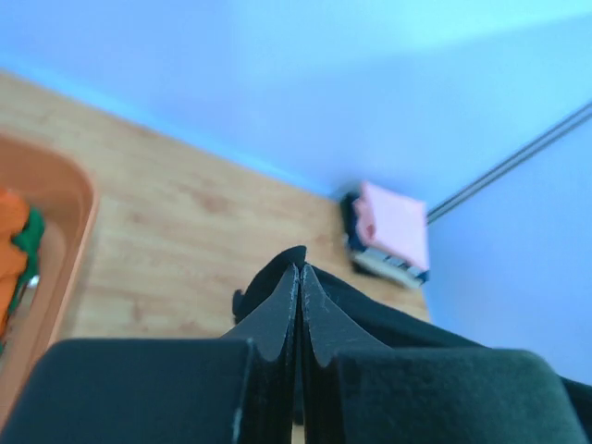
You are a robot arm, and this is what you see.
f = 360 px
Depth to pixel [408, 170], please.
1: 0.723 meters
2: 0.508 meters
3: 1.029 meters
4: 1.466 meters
3
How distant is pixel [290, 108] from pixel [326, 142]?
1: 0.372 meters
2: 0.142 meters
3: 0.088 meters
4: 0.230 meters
2
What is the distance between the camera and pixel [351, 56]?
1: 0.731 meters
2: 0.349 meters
1
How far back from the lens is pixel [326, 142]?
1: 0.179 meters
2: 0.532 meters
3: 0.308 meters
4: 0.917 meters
4
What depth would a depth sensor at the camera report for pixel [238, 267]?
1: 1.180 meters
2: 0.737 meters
2
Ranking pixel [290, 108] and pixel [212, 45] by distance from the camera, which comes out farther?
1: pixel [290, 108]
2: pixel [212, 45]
1
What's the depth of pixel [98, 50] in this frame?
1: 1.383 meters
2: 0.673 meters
2
